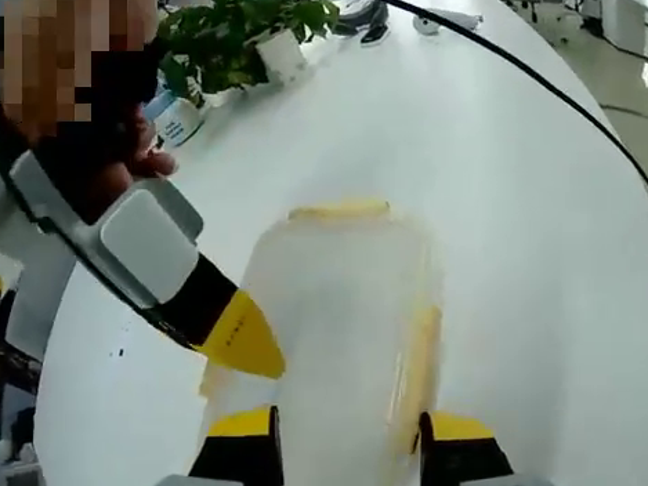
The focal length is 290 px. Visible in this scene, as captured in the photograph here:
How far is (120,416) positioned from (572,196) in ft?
1.78

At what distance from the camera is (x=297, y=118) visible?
1.368 ft

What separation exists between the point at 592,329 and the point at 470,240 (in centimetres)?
11.4

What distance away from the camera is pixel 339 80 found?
44.6 cm

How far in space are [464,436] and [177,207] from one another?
0.369ft

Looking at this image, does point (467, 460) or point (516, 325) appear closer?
point (467, 460)

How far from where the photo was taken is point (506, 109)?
0.26 meters

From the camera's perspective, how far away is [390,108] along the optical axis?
337 millimetres

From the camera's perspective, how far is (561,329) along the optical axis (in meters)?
0.14

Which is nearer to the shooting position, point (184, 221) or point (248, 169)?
point (184, 221)

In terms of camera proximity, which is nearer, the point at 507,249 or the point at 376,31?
the point at 507,249

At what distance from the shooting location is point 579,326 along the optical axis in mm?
130

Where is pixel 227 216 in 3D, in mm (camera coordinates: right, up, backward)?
(-119, 35, -346)

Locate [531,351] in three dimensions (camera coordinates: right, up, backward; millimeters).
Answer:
(129, -65, -139)

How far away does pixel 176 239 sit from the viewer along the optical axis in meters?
0.07

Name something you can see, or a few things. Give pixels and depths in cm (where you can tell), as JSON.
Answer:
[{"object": "yellow latch", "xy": [341, 209]}, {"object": "clear plastic container", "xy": [341, 333]}, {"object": "round white table", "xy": [536, 249], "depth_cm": 17.2}, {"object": "potted plant", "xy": [239, 29]}, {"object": "black cable", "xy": [524, 68]}]

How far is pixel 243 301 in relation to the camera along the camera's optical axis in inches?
3.76

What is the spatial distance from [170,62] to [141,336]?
48.1 cm
